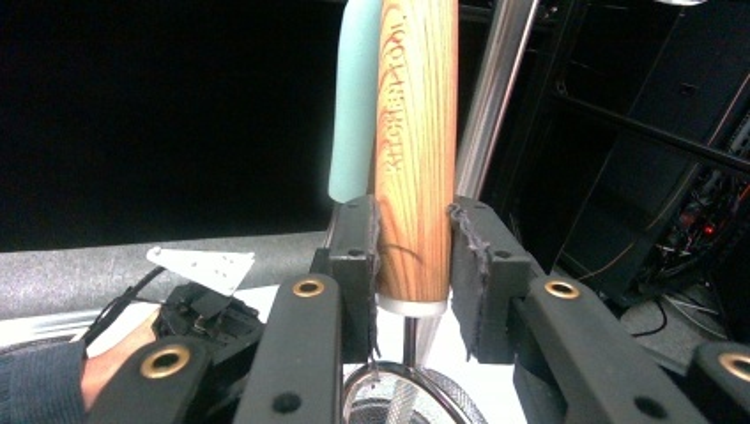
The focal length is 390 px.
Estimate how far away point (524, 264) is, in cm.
7.3
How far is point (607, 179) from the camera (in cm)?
141.3
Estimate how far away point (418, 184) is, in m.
0.102
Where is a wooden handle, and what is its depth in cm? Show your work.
Position in the image: (418, 75)
Edge pixels: (378, 149), (454, 151)
Apparent size = √((454 - 378)² + (151 - 149)²) = 76 px
Physical size ≈ 2.1 cm
Depth = focal length × physical size / apparent size = 390 × 2.1 / 76 = 10.8 cm
